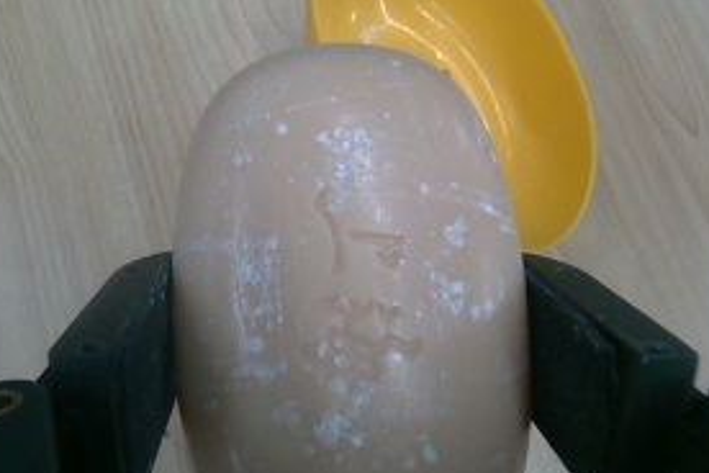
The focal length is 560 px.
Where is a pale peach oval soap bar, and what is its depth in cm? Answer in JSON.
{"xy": [350, 317], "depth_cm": 7.3}
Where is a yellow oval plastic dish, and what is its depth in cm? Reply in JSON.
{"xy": [450, 8], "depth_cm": 19.9}
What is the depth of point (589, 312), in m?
0.07
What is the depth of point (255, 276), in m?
0.08
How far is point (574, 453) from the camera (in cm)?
7.7
